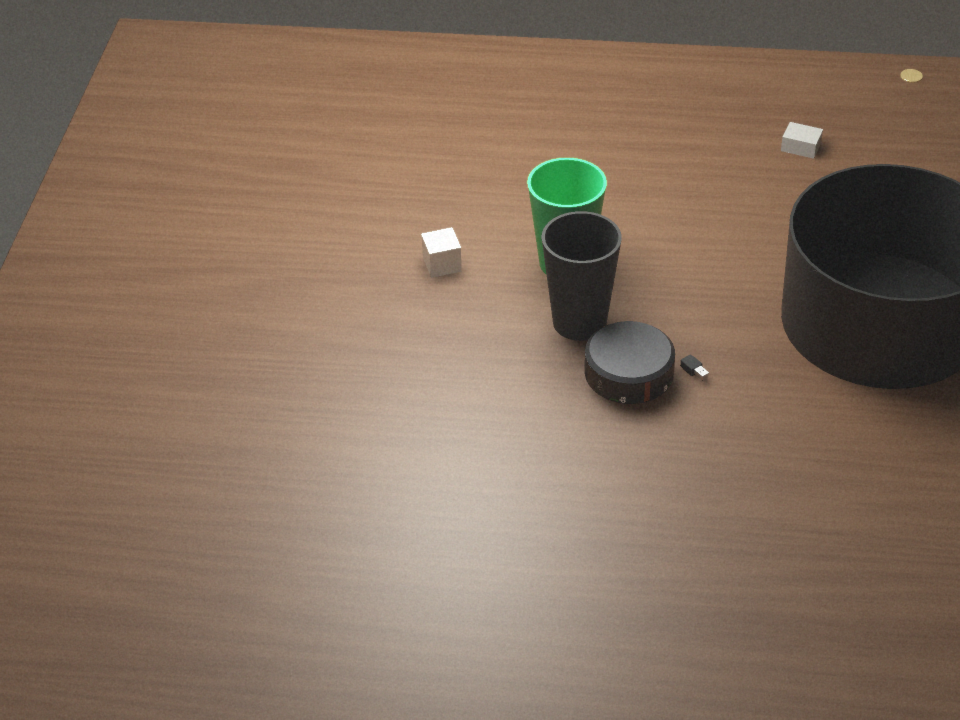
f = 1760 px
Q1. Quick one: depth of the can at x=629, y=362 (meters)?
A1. 1.65 m

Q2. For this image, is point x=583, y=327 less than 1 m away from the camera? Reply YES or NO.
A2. NO

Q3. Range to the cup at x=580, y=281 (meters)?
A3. 1.66 m

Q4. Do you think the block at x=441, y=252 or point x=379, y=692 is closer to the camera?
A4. Point x=379, y=692

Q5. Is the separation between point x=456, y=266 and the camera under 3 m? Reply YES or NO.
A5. YES

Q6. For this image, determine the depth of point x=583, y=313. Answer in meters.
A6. 1.69 m

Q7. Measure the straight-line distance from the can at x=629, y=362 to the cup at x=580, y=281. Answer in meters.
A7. 0.09 m

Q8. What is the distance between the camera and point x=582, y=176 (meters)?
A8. 1.76 m

